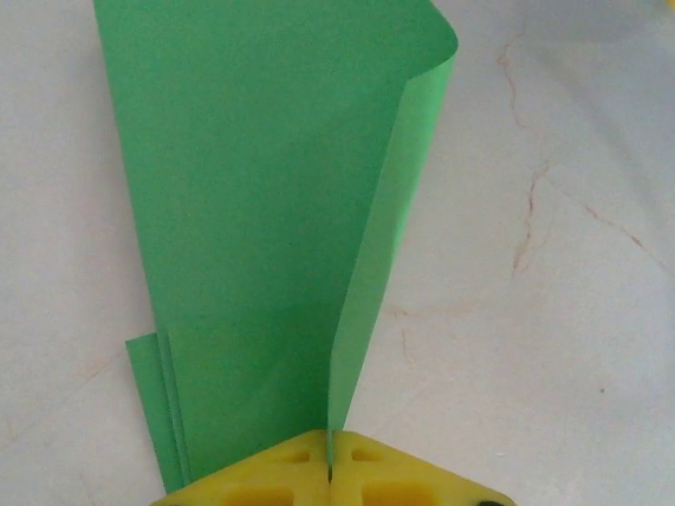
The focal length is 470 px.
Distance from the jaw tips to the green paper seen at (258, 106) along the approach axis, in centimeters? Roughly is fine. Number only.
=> 7
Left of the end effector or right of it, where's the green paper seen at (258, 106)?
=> left
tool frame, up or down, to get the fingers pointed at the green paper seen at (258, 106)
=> up
